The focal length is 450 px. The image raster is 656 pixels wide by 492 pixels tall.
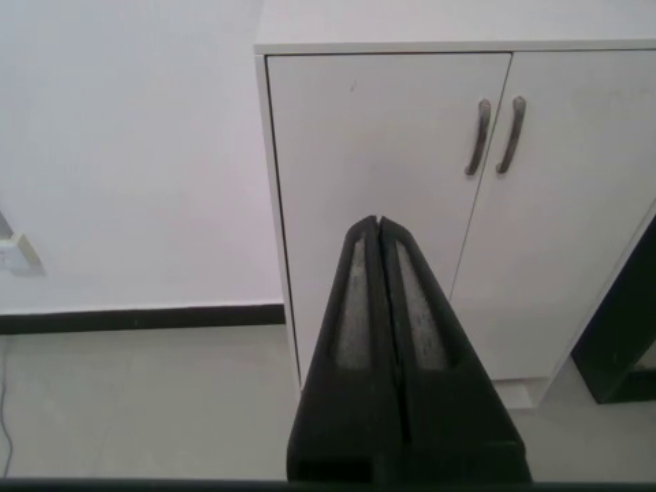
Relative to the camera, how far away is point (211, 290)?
1.018 meters

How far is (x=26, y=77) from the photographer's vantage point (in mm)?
688

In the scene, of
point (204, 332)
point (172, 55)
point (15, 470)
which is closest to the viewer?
point (172, 55)

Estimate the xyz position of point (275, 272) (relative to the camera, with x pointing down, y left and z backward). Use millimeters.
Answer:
(58, 116, -986)

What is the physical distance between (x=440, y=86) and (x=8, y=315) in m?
1.068

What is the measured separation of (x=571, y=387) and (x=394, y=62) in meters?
0.889

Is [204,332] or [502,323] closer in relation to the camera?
[502,323]

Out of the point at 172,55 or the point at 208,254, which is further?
the point at 208,254

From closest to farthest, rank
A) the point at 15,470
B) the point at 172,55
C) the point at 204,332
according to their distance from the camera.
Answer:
the point at 172,55 < the point at 15,470 < the point at 204,332

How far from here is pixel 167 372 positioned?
100.5 cm

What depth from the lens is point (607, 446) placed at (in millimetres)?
899

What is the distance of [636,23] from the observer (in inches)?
17.92

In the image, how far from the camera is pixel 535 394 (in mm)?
906

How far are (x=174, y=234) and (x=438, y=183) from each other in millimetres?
578

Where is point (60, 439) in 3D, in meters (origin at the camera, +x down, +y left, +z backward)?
(0.391, 0.540, -0.911)

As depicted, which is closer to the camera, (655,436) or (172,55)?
(172,55)

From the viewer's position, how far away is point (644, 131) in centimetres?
49.2

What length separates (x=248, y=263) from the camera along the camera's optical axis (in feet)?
3.166

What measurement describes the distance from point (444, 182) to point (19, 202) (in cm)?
76.7

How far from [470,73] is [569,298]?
0.424 metres

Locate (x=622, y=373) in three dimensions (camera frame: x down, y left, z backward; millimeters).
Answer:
(242, -557, -825)

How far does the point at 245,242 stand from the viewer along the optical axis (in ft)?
3.035

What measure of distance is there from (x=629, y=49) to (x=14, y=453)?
119.1cm
